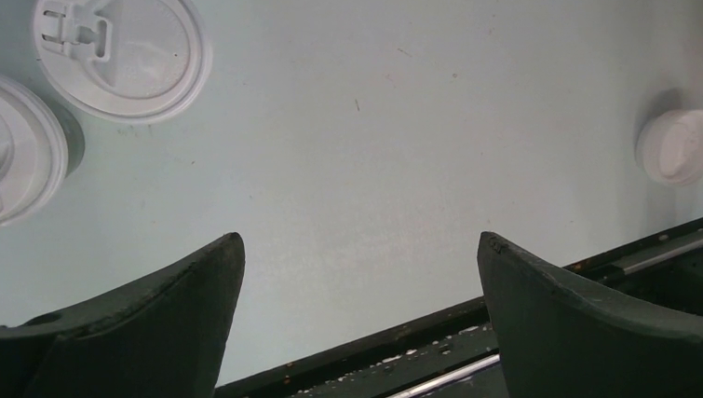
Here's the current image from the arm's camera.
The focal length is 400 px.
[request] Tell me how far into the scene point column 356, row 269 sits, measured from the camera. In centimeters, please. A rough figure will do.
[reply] 41 centimeters
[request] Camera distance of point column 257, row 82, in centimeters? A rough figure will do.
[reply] 34 centimeters
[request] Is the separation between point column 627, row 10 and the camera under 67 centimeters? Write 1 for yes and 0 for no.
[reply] 1
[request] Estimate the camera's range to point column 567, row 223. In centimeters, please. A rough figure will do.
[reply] 47 centimeters
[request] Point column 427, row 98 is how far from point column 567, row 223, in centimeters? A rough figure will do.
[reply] 24 centimeters
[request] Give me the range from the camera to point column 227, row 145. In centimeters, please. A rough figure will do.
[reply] 35 centimeters
